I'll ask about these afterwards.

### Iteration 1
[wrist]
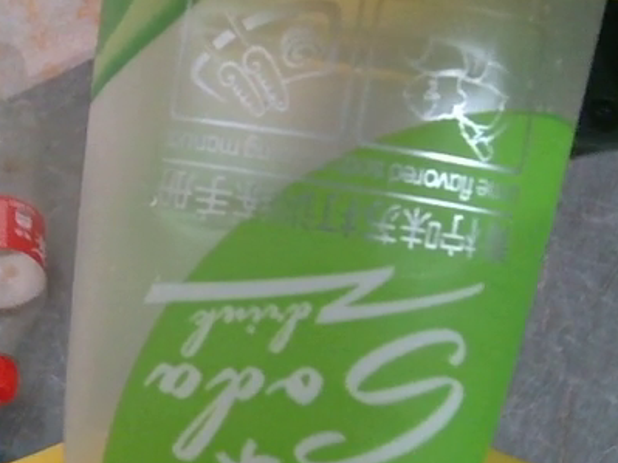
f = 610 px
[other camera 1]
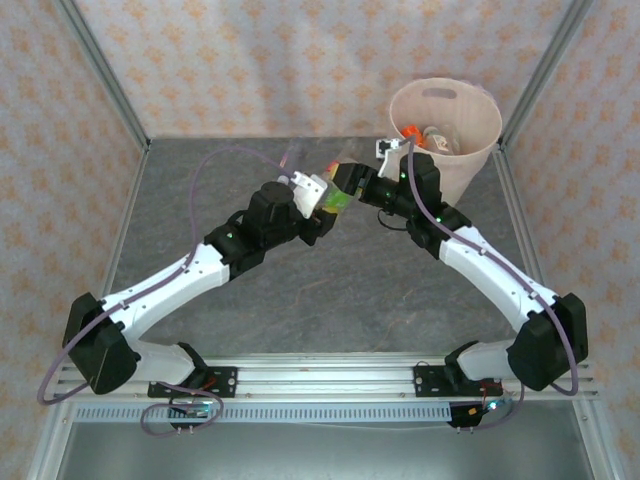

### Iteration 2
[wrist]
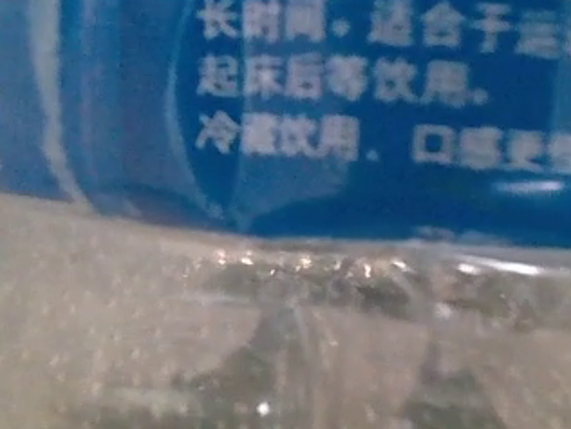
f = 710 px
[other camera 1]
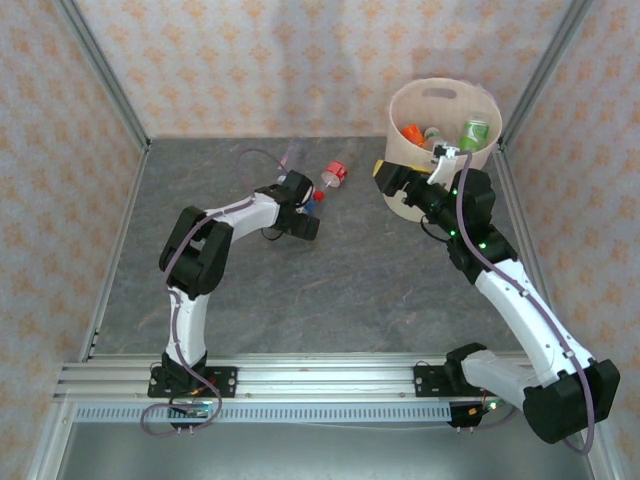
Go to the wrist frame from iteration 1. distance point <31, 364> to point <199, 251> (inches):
14.3
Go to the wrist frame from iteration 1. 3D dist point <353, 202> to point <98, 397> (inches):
1.3
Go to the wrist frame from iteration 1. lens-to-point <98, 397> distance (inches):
2.3
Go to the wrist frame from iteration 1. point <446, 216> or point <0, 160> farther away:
point <0, 160>
